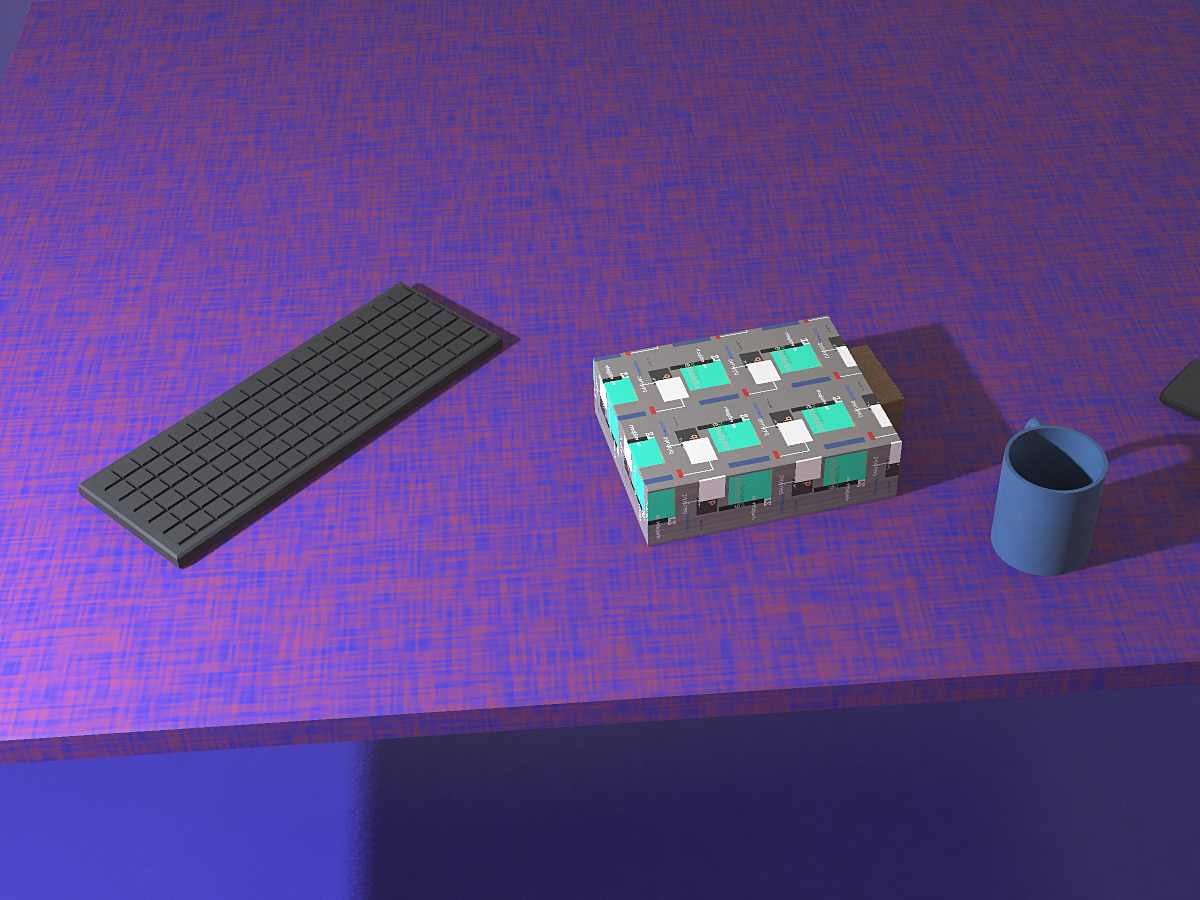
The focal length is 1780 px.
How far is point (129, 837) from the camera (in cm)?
210.1
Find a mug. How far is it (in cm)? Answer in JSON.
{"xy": [1044, 515], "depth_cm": 130.4}
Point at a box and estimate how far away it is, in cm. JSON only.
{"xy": [744, 429], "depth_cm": 138.9}
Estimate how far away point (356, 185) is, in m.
1.77
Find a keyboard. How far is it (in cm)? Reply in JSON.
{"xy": [287, 423], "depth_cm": 147.5}
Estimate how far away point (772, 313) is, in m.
1.60
